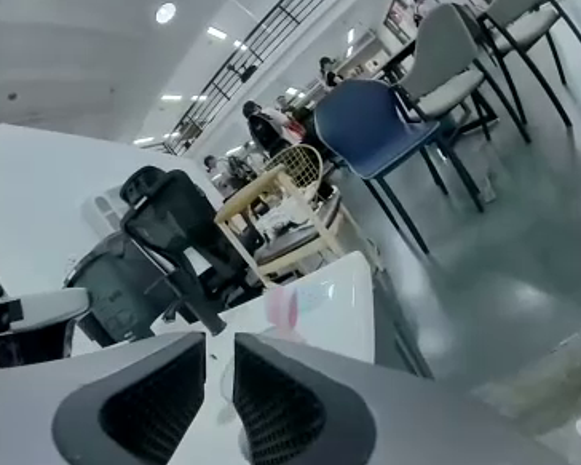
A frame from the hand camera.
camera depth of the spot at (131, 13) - 333 cm
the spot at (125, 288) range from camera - 126 cm
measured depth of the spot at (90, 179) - 249 cm
